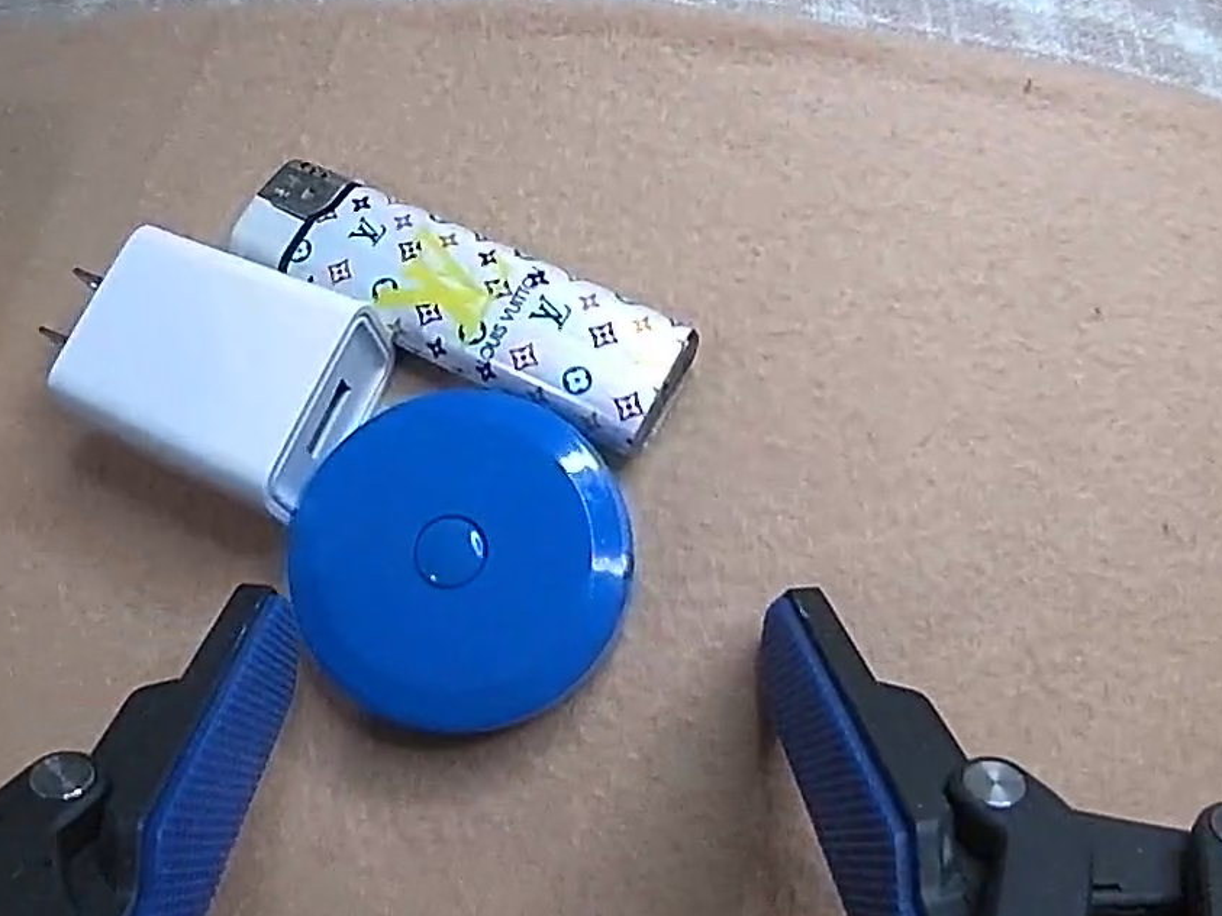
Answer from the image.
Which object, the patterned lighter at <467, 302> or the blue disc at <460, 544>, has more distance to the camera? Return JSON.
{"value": "patterned lighter"}
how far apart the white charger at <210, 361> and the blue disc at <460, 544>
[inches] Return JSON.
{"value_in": 1.8}
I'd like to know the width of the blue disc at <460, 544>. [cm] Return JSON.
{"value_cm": 4.8}
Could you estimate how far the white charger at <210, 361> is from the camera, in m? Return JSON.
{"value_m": 0.129}
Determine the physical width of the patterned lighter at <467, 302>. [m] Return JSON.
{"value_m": 0.023}
